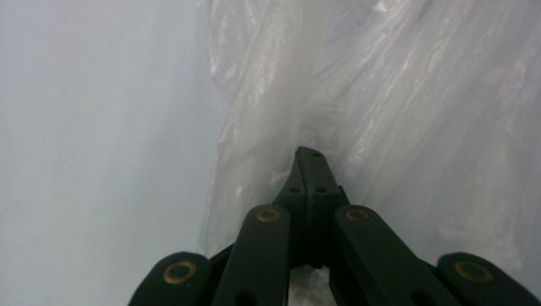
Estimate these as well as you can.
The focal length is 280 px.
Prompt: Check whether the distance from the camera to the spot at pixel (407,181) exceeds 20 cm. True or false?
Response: False

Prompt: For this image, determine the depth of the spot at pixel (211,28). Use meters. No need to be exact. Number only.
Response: 0.12

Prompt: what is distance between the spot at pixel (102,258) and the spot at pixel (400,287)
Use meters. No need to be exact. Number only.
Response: 0.15

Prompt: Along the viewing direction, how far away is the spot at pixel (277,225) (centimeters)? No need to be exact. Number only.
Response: 7

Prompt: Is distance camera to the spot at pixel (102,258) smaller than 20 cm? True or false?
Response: True

